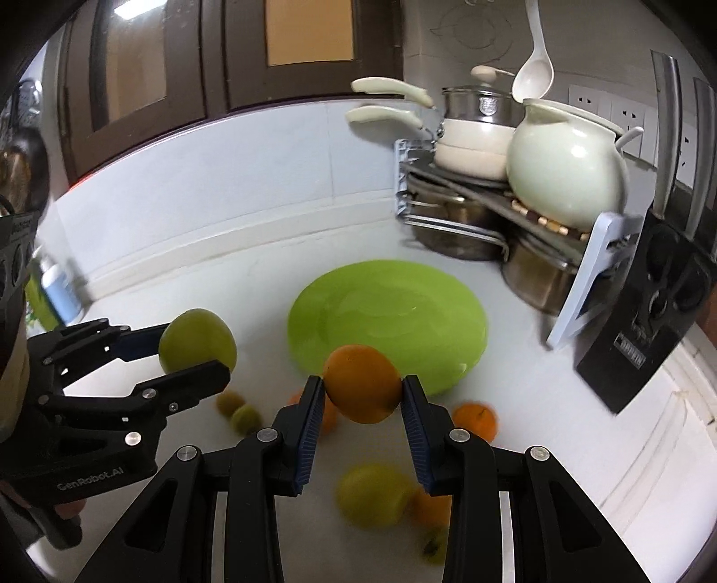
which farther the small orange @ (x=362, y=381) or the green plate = The green plate
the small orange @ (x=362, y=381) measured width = 36 mm
